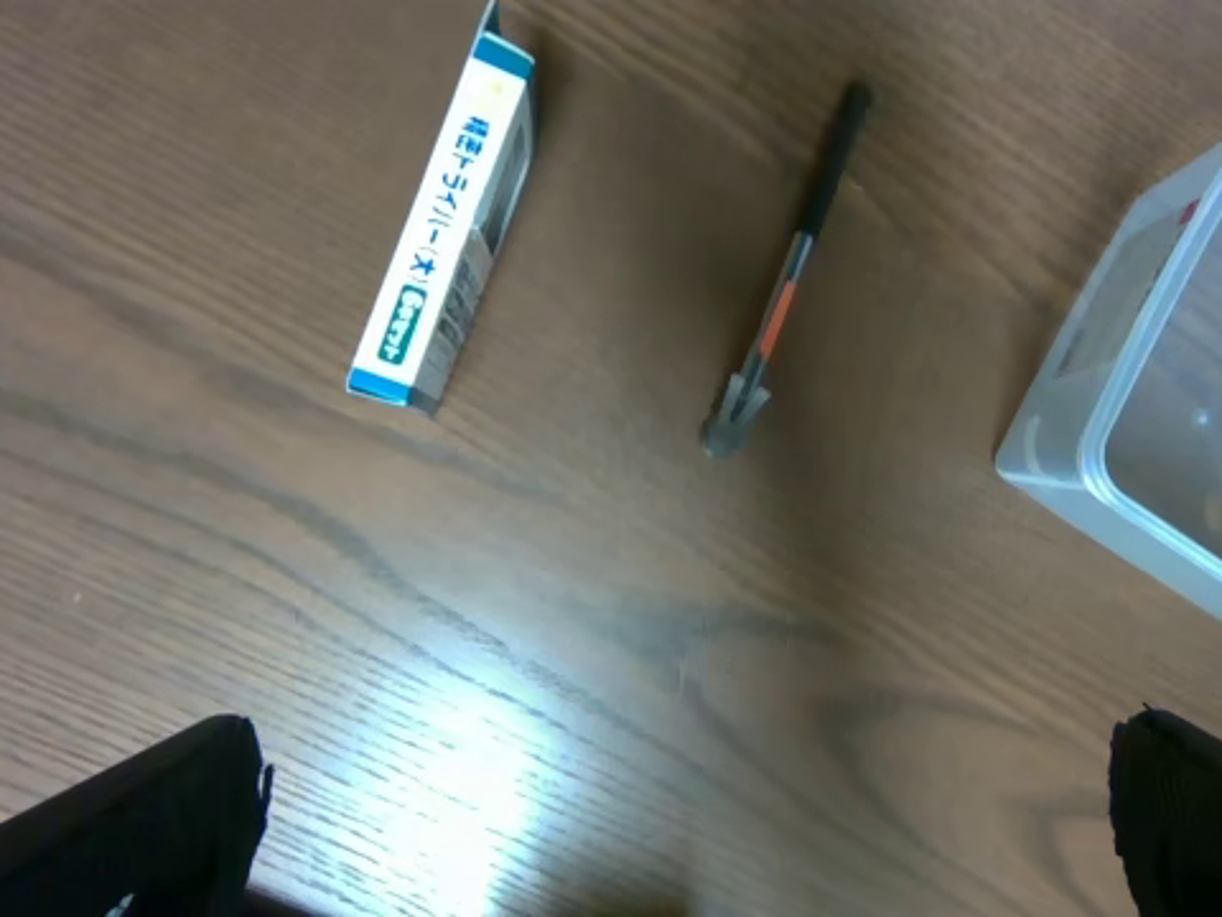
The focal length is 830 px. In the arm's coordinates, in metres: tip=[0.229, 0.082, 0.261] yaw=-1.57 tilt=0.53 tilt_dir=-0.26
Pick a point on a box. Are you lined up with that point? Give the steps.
Box: pixel (428, 296)
Going straight down, the gripper lands at: (611, 571)
Gap right in the picture ≈ -0.067 m
Gap up in the picture ≈ 0.100 m
Picture right, in the arm's axes = (cos(yaw), sin(yaw)) = (cos(-1.57), sin(-1.57)) = (0.001, -1.000)
Picture up, in the arm's axes = (-sin(yaw), cos(yaw)) = (1.000, 0.001)
Move = gap right × picture right + gap up × picture up = -0.067 × (0.001, -1.000) + 0.100 × (1.000, 0.001) = (0.100, 0.067) m
New position = tip + move = (0.229, 0.082) + (0.100, 0.067) = (0.329, 0.149) m
Distance to move = √(0.100² + 0.067²) = 0.120 m
Lined up (within 0.02 m)? 0.120 ≥ 0.02, so no
